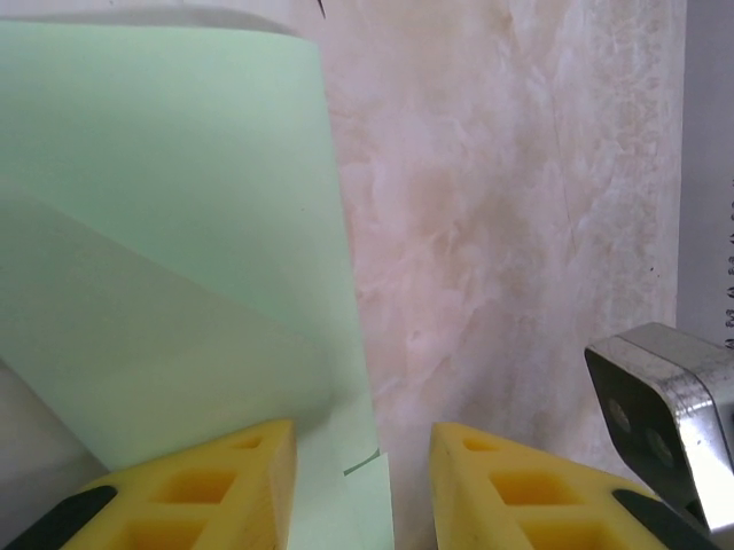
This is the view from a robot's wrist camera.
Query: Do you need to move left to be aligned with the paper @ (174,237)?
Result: Yep
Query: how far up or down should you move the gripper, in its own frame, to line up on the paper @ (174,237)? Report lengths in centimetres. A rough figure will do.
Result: 4 cm up
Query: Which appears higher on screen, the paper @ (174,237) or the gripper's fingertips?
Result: The paper @ (174,237)
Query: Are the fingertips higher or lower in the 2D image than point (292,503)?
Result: Higher
